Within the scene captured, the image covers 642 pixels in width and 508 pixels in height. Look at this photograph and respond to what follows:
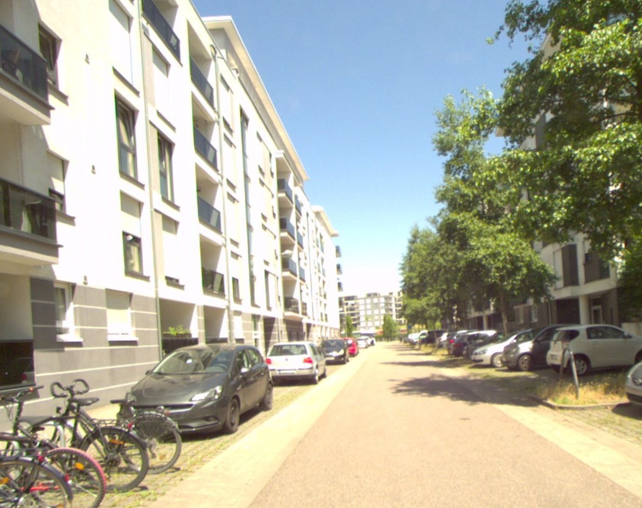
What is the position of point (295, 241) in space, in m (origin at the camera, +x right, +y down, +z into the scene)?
(-1.66, -0.80, 39.07)

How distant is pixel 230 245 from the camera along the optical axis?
79.9 feet

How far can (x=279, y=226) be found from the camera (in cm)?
3593

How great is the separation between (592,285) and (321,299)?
34.4 meters

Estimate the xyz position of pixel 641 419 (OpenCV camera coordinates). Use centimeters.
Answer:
(542, 273, 730)

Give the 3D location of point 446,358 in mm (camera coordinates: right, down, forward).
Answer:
(7799, 6351, 28900)

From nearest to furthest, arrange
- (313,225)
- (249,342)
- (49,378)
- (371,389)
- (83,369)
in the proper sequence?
1. (49,378)
2. (83,369)
3. (371,389)
4. (249,342)
5. (313,225)

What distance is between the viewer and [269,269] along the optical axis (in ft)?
104

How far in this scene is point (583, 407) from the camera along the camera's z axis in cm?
853

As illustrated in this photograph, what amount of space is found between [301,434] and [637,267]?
18164 millimetres

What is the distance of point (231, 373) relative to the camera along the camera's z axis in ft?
28.4

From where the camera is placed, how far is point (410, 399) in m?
11.9

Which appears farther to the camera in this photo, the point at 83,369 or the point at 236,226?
the point at 236,226

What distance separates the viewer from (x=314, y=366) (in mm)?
15677

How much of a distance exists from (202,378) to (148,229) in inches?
347

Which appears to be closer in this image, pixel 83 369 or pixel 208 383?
pixel 208 383

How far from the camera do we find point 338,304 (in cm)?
7444

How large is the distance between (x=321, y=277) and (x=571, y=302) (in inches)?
1312

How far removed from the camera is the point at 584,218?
8.59m

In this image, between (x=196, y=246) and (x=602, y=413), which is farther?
(x=196, y=246)

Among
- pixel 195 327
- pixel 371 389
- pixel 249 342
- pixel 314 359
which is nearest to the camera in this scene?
pixel 371 389

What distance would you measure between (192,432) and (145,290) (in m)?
9.01

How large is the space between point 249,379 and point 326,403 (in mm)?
3883
